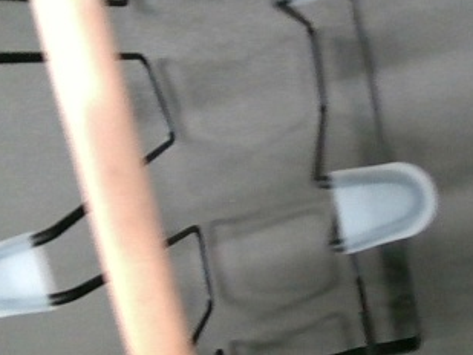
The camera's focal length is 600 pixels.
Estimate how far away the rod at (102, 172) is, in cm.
11.8
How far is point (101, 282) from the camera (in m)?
0.31
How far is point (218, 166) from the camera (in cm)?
30.6
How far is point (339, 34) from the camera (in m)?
0.29
